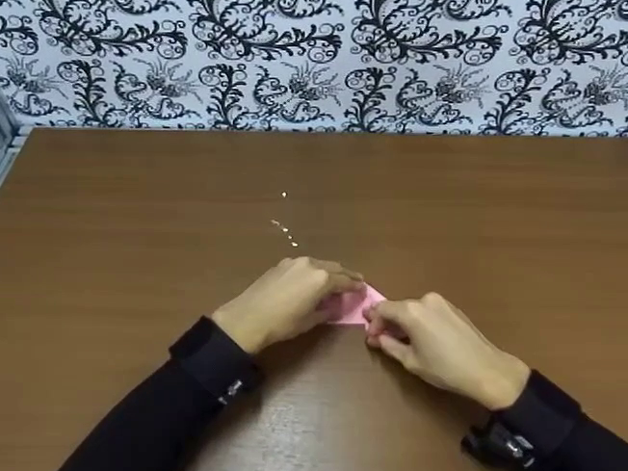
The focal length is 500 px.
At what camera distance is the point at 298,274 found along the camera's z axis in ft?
1.824

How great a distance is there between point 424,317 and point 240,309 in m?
0.192

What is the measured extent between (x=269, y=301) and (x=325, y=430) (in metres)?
0.154

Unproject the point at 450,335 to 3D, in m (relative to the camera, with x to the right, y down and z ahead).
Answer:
(0.137, 0.101, 0.517)

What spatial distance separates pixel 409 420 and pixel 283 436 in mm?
139

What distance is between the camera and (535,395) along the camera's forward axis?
0.491 metres

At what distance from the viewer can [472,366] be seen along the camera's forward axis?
50.4cm

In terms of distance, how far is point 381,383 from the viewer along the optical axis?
23.44 inches

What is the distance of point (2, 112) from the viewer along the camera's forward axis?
857 mm

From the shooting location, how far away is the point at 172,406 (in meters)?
0.494

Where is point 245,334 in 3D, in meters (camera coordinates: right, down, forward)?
(-0.070, 0.102, 0.513)

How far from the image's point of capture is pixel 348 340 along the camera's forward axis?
0.630m

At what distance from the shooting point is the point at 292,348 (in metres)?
0.623

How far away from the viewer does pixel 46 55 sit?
78.1cm

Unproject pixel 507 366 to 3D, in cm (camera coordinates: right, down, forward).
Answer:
(18.8, 12.8, 50.4)
